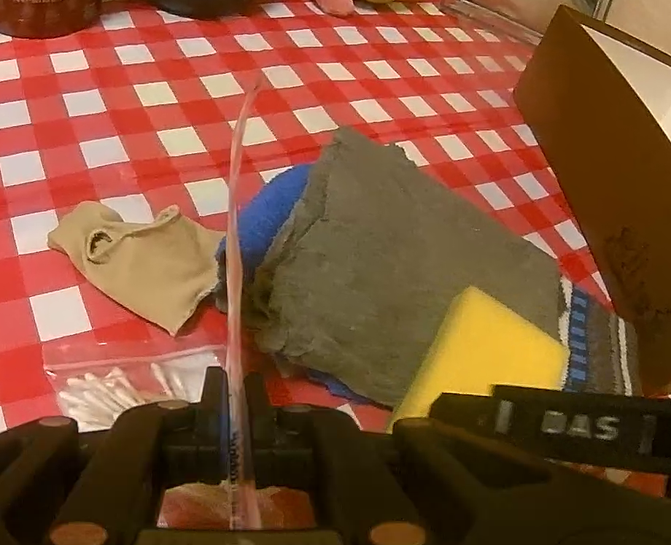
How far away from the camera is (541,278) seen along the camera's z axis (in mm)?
327

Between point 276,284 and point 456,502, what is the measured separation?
0.563 feet

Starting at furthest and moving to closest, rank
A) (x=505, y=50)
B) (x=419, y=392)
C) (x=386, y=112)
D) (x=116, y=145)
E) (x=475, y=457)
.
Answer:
(x=505, y=50), (x=386, y=112), (x=116, y=145), (x=419, y=392), (x=475, y=457)

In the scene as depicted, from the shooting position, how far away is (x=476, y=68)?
1.783 feet

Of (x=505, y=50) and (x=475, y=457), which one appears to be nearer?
(x=475, y=457)

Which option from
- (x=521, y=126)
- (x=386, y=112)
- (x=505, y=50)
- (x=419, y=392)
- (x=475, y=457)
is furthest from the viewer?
(x=505, y=50)

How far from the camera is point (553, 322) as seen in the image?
0.31 meters

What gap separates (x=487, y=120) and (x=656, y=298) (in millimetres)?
228

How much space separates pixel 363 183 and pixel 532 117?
11.66 inches

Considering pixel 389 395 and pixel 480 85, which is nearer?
pixel 389 395

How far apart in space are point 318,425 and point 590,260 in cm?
38.0

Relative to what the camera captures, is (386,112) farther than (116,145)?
Yes

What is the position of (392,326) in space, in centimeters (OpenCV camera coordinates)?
(2.9, 2.7, 27.0)

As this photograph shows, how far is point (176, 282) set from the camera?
0.26 m

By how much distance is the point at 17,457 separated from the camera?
0.235 ft

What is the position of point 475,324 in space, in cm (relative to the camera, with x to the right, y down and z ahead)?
(6.8, 2.5, 25.6)

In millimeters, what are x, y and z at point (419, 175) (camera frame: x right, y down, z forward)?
(50, -56, 315)

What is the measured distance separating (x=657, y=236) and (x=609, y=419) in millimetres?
284

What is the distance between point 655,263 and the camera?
350 mm

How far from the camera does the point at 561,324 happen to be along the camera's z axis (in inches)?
13.15

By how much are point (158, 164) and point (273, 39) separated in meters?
0.20

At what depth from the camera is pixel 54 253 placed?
0.861 ft

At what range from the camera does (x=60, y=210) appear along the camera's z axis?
0.28 metres
